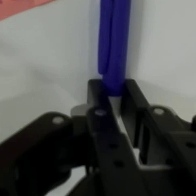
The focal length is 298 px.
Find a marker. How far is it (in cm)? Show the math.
Pixel: (119, 30)
Endpoints: (98, 33), (128, 34)
Apparent span = √((128 − 98)² + (34 − 33)²) = 30 px
Real span ≈ 1.5 cm
Depth = focal length × real span / apparent span = 298 × 1.5 / 30 = 14.9 cm
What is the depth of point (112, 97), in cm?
16.3
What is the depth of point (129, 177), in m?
0.081
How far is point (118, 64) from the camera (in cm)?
15.2
